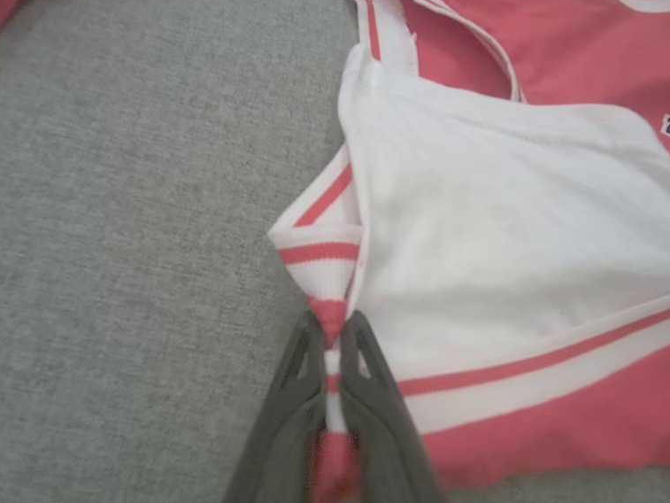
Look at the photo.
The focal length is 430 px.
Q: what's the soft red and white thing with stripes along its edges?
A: a piece of clothing, maybe a sports jersey
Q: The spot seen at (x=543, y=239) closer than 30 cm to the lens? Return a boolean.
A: true
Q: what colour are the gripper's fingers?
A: dark grey
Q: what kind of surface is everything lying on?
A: a grey fabric-like surface
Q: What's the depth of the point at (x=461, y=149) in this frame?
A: around 14.2 cm
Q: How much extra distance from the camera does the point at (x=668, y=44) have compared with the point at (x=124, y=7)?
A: around 6.0 cm
